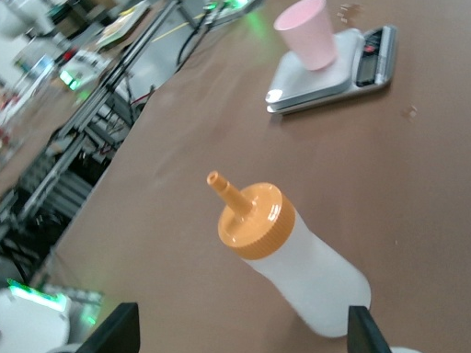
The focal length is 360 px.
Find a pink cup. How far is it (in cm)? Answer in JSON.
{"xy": [303, 25], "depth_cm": 48.4}
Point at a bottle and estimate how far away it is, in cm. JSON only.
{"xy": [262, 227], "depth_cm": 21.7}
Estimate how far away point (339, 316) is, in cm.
29.1
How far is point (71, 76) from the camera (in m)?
1.59
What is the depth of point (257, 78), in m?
0.73
